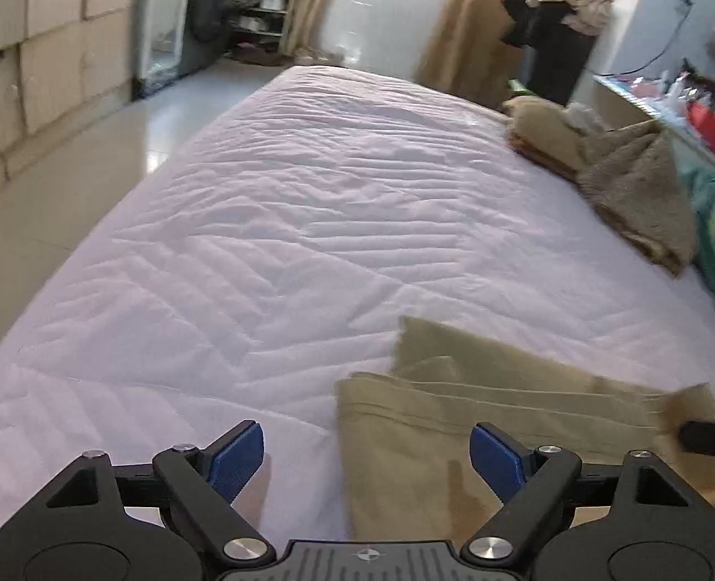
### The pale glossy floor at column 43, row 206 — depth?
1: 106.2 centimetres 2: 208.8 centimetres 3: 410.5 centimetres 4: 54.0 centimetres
1

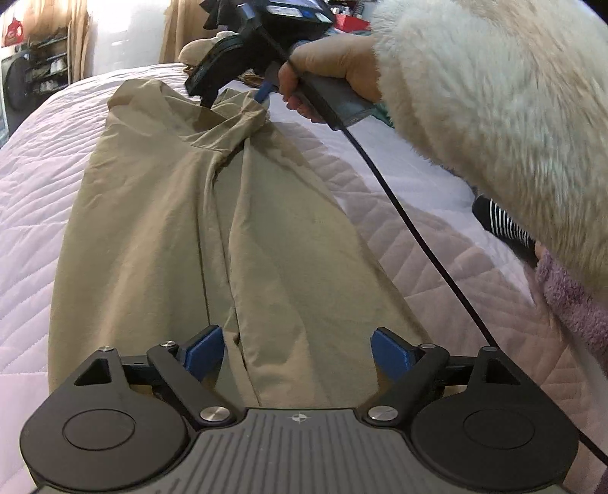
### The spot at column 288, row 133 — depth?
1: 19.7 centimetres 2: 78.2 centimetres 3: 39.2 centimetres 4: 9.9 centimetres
3

